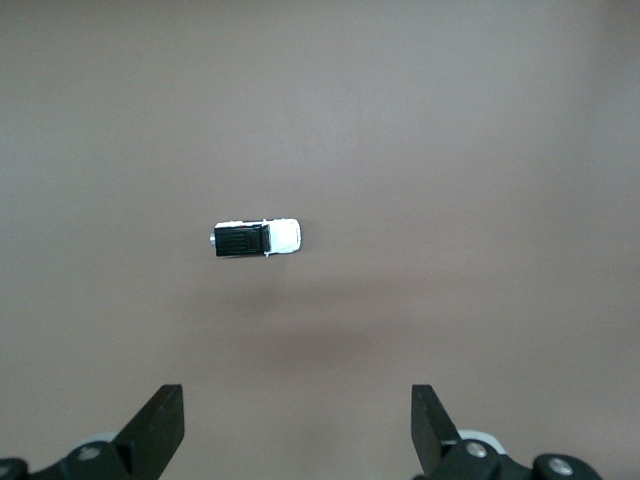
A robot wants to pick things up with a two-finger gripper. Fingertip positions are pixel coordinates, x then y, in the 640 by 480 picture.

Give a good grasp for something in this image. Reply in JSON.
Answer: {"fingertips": [[255, 215], [259, 260]]}

